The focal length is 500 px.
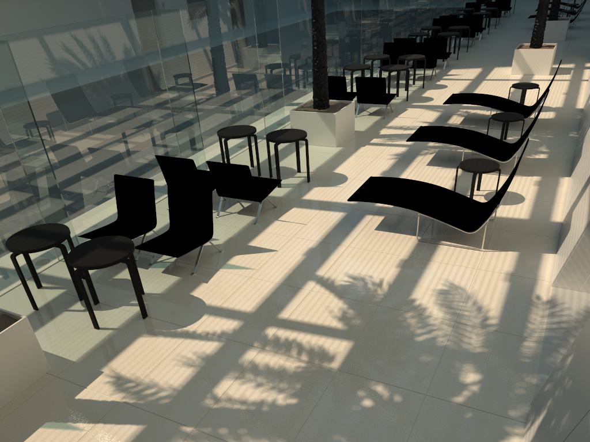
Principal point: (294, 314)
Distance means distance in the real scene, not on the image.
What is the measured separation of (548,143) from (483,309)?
585 centimetres

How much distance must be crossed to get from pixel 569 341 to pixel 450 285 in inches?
54.5

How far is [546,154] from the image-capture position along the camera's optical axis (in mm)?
8889

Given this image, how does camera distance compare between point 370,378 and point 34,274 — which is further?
point 34,274

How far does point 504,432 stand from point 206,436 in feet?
7.80

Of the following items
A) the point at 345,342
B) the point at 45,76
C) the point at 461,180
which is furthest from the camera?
the point at 461,180

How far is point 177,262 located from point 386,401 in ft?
11.6

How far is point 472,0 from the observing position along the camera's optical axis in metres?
24.3

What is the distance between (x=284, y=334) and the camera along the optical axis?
516 centimetres

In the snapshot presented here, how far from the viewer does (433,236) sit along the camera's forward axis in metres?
6.66

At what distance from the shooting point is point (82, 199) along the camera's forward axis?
6906 mm

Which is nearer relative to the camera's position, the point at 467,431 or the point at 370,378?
the point at 467,431

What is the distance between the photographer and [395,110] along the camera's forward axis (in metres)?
11.9

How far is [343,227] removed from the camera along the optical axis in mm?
7062

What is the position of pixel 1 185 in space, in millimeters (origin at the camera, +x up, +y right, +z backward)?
(1502, -3419, -5851)

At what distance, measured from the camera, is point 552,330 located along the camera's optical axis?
16.2ft

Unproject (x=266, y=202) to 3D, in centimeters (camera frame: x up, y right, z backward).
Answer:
(177, -45, -795)

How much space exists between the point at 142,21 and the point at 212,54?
170 cm

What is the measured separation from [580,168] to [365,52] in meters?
9.10

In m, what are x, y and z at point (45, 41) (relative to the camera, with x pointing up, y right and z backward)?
(3.23, -2.95, -5.95)

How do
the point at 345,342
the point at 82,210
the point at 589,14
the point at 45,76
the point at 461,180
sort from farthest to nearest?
1. the point at 589,14
2. the point at 461,180
3. the point at 82,210
4. the point at 45,76
5. the point at 345,342

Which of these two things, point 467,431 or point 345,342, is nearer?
point 467,431

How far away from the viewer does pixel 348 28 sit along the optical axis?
13.3 m
